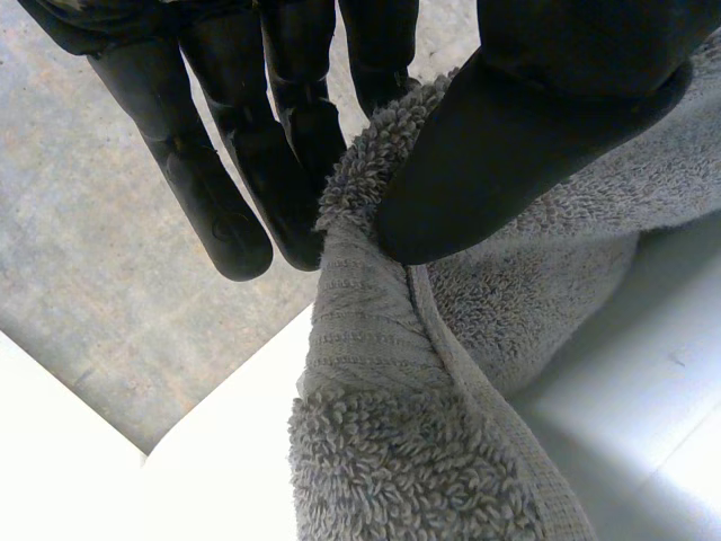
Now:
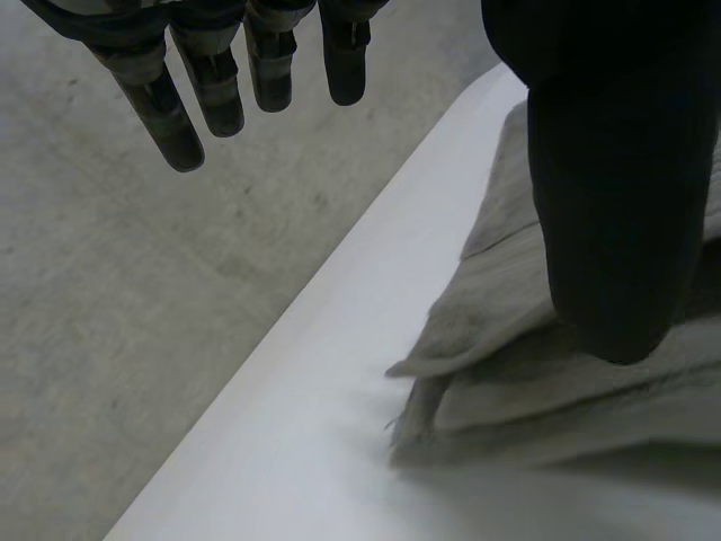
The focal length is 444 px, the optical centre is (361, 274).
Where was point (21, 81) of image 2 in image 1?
out of view
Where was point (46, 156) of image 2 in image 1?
out of view
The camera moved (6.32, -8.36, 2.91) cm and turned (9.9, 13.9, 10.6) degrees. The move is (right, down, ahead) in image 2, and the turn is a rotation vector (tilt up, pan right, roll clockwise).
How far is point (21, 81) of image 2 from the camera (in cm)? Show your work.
In image 1: out of view, so can't triangulate
Depth by eye ≈ 55.9 cm
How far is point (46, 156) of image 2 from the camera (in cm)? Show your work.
In image 1: out of view, so can't triangulate
Depth by eye ≈ 56.3 cm
